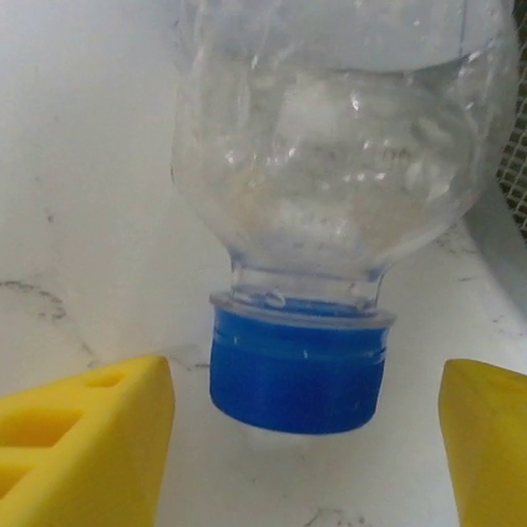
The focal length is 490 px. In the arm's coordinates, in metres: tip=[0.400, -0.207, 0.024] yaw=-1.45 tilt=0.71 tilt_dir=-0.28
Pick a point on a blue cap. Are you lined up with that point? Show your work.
Blue cap: at (298, 365)
Going straight down, the gripper lands at: (307, 382)
Gap right in the image ≈ -0.006 m
Gap up in the image ≈ 0.006 m
Image right, in the arm's axes = (cos(yaw), sin(yaw)) = (cos(-1.45), sin(-1.45)) = (0.121, -0.993)
Image up, in the arm's axes = (-sin(yaw), cos(yaw)) = (0.993, 0.121)
Move = gap right × image right + gap up × image up = -0.006 × (0.121, -0.993) + 0.006 × (0.993, 0.121) = (0.005, 0.007) m
New position = tip + move = (0.400, -0.207) + (0.005, 0.007) = (0.405, -0.200) m
Length of the move = √(0.005² + 0.007²) = 0.009 m
Lined up (within 0.02 m)? 0.009 < 0.02, so yes
